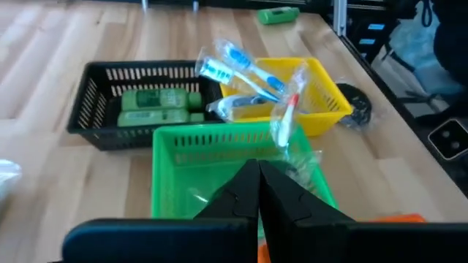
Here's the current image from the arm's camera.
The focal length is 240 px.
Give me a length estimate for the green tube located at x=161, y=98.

The actual length of the green tube located at x=161, y=98 is close to 9.8 centimeters.

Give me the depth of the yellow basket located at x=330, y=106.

From where the picture was taken, the yellow basket located at x=330, y=106 is about 31.5 centimeters away.

